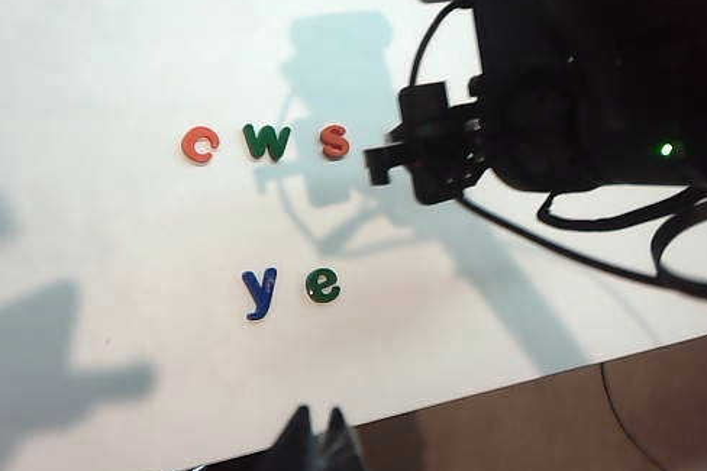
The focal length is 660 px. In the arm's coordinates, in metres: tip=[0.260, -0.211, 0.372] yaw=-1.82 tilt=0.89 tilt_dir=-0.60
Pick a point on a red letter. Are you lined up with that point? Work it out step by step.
Red letter: pixel (197, 134)
Going straight down, the gripper lands at: (135, 387)
Offset right in the image ≈ 0.017 m
Offset up in the image ≈ 0.160 m
Image right, in the arm's axes = (cos(yaw), sin(yaw)) = (cos(-1.82), sin(-1.82)) = (-0.247, -0.969)
Image up, in the arm's axes = (-sin(yaw), cos(yaw)) = (0.969, -0.247)
Move = offset right * image right + offset up * image up = 0.017 * (-0.247, -0.969) + 0.160 * (0.969, -0.247) = (0.151, -0.056) m
New position = tip + move = (0.260, -0.211) + (0.151, -0.056) = (0.411, -0.267) m
Distance to move = sqrt(0.151^2 + (-0.056)^2) = 0.161 m
Lined up (within 0.02 m)? 0.161 >= 0.02, so no
